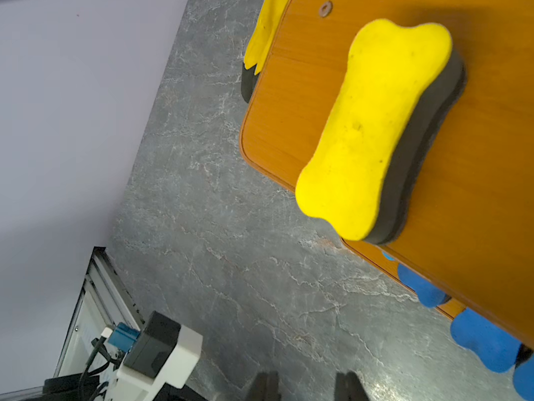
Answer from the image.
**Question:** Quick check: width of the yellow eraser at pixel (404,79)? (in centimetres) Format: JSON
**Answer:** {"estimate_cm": 3.7}

